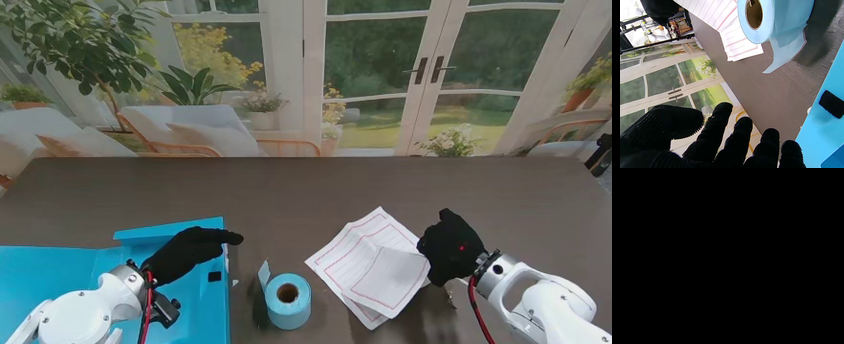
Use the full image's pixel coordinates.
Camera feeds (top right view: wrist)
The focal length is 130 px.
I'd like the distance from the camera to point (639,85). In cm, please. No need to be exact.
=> 69cm.
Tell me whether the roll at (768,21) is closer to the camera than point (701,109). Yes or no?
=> Yes.
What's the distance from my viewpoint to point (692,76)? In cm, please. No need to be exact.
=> 74cm.
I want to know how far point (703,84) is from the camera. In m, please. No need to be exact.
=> 0.69m.
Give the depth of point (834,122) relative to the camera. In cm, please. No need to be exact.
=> 14cm.
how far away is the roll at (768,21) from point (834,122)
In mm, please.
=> 138mm.
